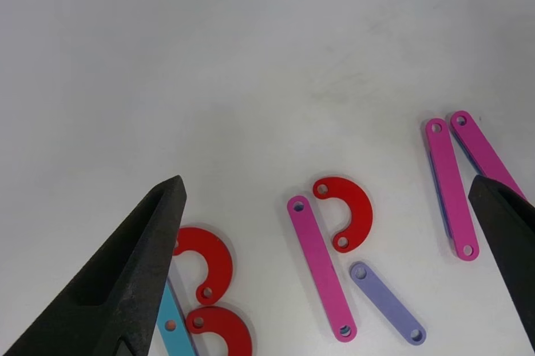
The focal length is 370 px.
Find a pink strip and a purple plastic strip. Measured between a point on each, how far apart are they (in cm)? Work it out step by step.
Pink strip: pixel (334, 302), depth ≈ 31.2 cm
Purple plastic strip: pixel (367, 280), depth ≈ 32.1 cm
Offset across the image ≈ 3.3 cm
Depth offset = 32.1 − 31.2 = 0.9 cm
Distance = √(offset across the image² + depth offset²) = √(3.3² + 0.9²) = 3.4 cm
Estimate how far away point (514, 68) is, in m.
0.355
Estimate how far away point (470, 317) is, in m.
0.324
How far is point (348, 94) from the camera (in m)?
0.347
